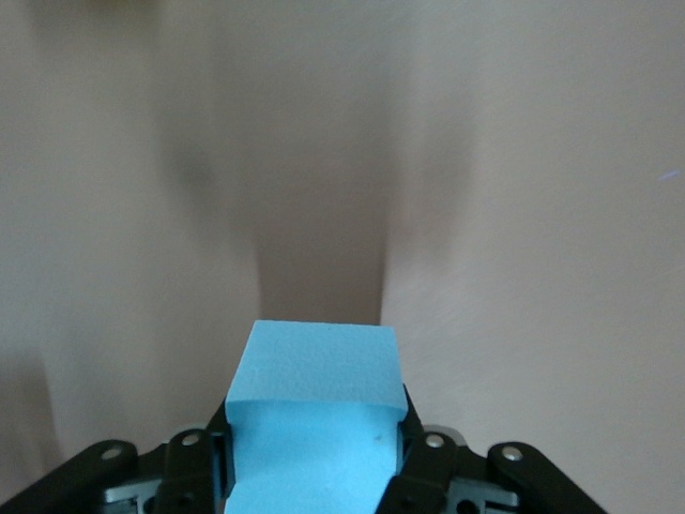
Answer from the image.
(1) Please report the distance between the lens and the spot at (460, 229). Report lengths in centimetres. Roughly is fine. Return JSON.
Solution: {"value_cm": 20}
(2) How much depth separates the spot at (456, 28) from the spot at (659, 434) (centimetres)? Roughly is fine. Return JSON.
Solution: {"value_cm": 4}
(3) How far off is the spot at (630, 368) from whoever took this picture (centimetres)? Roughly is fine. Return JSON.
Solution: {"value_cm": 21}
(4) Along the viewing direction, how far away is the spot at (636, 458) (centimetres)? Roughly is fine. Return JSON.
Solution: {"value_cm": 22}
(5) Along the viewing direction, how far away is the spot at (271, 89) (centimetres)? Roughly is fine. Return JSON.
Solution: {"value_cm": 19}
(6) I need the actual distance from the spot at (636, 458) to the spot at (271, 89), not the on-screen one. Report lengths in centimetres. Roughly is fine. Return JSON.
Solution: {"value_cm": 27}
